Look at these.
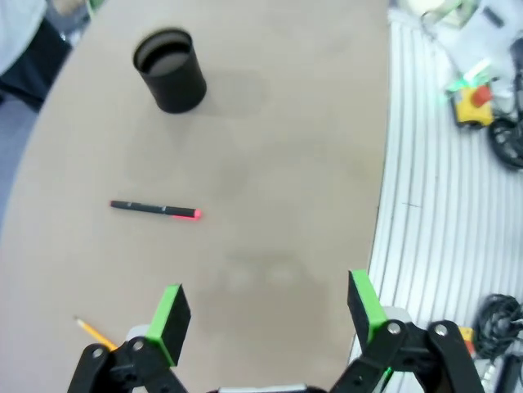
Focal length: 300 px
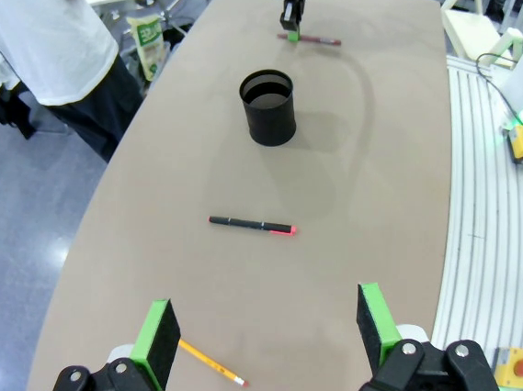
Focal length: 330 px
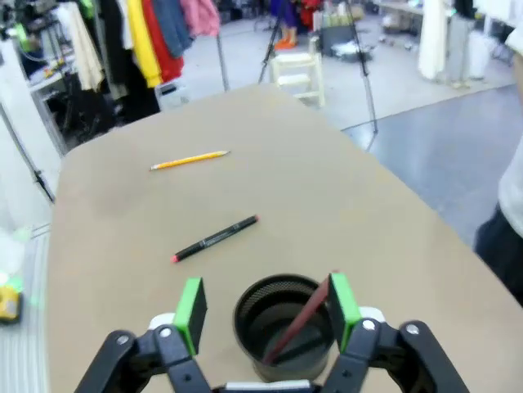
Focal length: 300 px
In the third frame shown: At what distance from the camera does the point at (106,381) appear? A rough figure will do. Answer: Its depth is about 8 cm.
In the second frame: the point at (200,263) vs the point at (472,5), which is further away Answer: The more distant is the point at (472,5).
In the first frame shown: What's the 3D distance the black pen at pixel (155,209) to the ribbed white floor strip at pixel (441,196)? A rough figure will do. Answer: My estimate is 52 cm.
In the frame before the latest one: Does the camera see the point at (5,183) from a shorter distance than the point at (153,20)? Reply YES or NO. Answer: NO.
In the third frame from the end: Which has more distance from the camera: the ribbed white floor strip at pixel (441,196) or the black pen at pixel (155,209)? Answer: The more distant is the ribbed white floor strip.
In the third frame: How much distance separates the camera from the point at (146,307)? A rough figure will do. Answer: Approximately 34 cm.
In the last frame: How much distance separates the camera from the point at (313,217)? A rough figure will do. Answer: It's about 42 cm away.
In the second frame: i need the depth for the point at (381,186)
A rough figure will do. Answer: Approximately 51 cm.
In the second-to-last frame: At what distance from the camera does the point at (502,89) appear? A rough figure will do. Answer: Around 69 cm.
